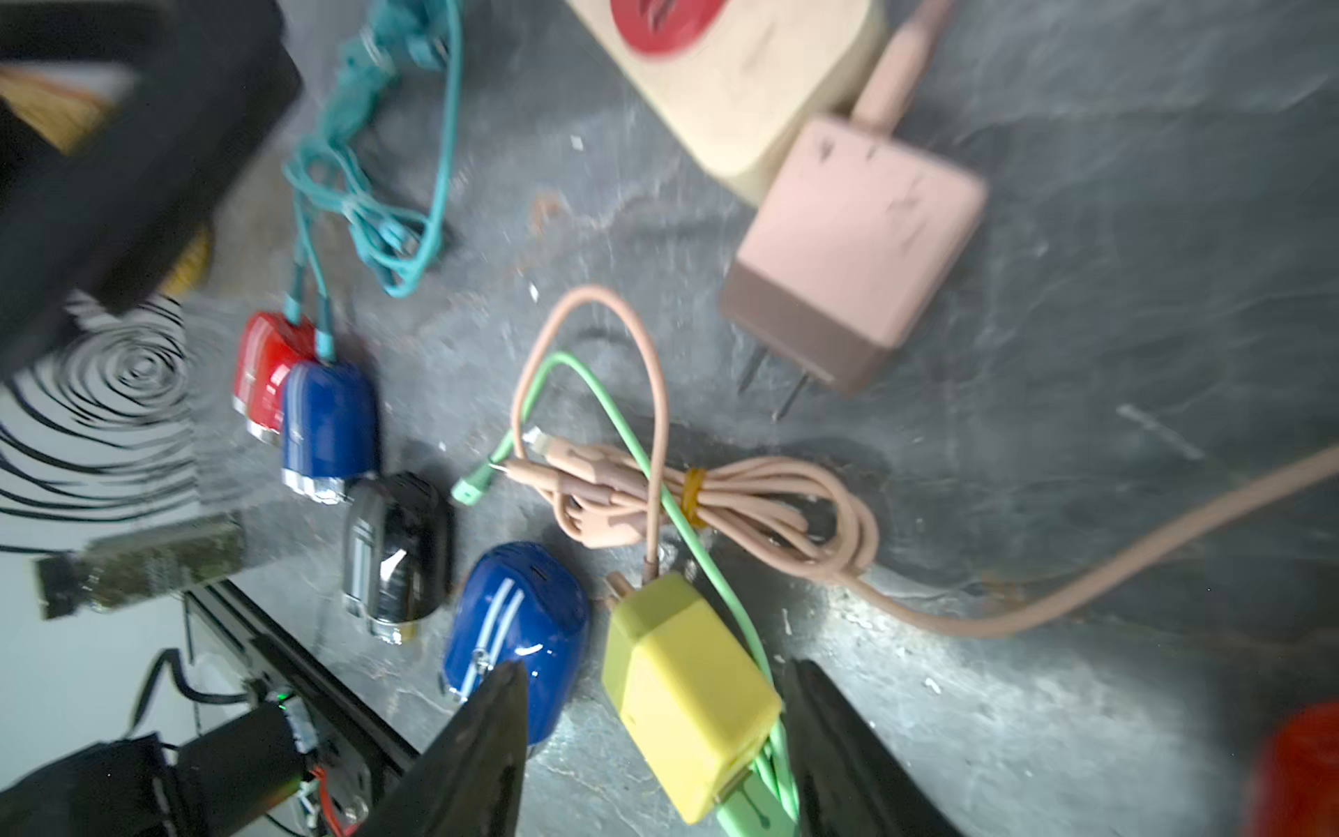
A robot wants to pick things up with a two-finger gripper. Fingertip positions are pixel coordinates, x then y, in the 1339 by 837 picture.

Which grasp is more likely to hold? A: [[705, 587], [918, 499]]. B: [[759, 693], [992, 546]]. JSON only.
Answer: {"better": "A", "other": "slips"}

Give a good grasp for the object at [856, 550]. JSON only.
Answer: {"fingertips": [[640, 455], [912, 448]]}

